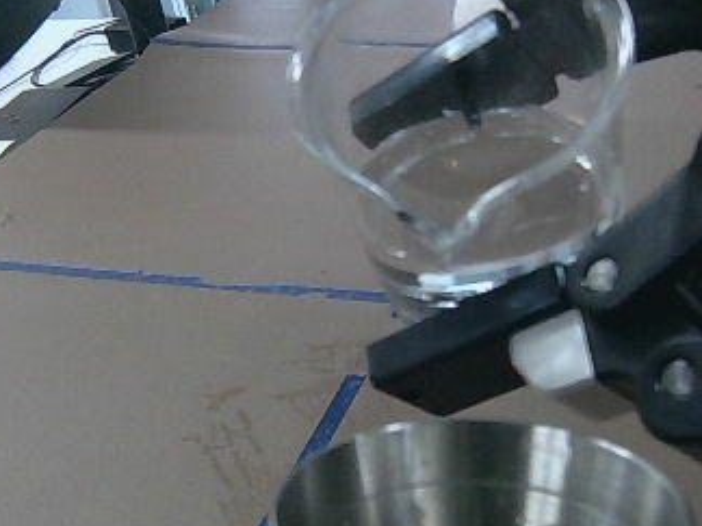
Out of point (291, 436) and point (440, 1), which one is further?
point (291, 436)

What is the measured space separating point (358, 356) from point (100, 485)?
14.5cm

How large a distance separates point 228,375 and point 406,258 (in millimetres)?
382

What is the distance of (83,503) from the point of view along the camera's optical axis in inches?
18.42

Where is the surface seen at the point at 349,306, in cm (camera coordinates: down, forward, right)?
(2.5, 57.4, -0.1)

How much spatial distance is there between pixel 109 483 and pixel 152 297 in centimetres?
16.3

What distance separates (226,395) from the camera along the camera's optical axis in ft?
1.715

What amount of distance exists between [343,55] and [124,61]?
1.093 metres

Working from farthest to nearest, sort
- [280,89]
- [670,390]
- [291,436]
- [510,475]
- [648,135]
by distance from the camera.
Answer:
[280,89] → [648,135] → [291,436] → [510,475] → [670,390]

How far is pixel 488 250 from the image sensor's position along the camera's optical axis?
15.8 cm

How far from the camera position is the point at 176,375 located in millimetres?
543

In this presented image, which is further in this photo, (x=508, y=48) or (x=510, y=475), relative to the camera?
(x=510, y=475)

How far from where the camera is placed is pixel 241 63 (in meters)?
0.955

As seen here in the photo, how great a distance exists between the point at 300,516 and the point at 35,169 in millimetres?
692

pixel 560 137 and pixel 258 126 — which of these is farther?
pixel 258 126

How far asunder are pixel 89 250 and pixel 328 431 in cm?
27.2

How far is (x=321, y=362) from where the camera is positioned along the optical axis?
53.4cm

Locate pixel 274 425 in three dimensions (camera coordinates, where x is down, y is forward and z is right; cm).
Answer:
(8.0, 49.4, -3.8)

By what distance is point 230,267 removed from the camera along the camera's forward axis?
0.634 meters

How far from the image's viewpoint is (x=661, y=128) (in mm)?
708

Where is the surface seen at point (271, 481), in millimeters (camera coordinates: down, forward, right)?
(101, 460, -36)

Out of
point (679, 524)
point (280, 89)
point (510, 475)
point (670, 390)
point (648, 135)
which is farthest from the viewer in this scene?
point (280, 89)

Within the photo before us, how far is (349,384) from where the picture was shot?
0.513 meters
